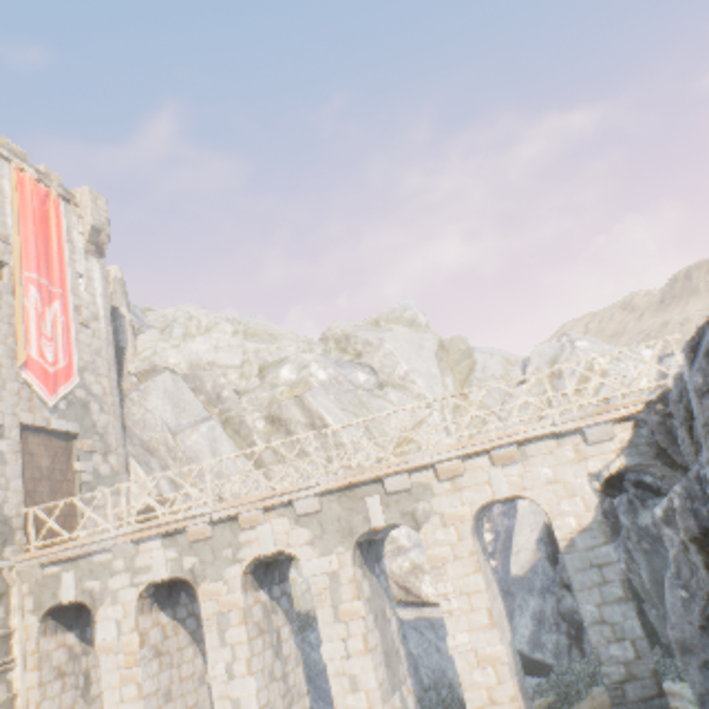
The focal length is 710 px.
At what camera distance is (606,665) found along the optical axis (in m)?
16.6

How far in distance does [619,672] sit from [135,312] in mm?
30533

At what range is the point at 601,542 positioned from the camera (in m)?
17.1

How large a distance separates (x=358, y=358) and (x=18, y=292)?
22522 mm

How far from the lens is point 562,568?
2837 cm

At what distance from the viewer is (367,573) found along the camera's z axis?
64.4 ft

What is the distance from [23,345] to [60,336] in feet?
8.47

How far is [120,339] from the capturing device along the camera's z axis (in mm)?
35037

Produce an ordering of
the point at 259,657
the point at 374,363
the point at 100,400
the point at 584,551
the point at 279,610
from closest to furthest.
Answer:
the point at 584,551, the point at 259,657, the point at 279,610, the point at 100,400, the point at 374,363

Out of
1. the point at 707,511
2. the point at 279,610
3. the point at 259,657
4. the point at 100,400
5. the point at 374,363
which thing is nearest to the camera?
the point at 707,511

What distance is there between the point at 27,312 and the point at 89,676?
37.2ft

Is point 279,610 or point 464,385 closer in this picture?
point 279,610

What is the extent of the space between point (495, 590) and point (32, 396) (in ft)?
50.0

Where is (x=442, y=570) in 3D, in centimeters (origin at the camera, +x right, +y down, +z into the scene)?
(200, 496, 1775)

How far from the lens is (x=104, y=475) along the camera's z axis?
84.9ft

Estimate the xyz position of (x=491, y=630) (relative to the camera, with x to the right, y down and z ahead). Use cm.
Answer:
(301, 608, 1726)

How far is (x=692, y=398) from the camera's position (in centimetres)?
1192

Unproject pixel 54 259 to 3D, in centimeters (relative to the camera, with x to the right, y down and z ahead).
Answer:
(-1133, -364, 2561)

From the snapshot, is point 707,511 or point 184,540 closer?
point 707,511

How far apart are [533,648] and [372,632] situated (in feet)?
39.1

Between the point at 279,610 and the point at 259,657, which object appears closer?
the point at 259,657

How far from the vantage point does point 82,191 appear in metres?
28.7

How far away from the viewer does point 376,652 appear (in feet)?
60.1
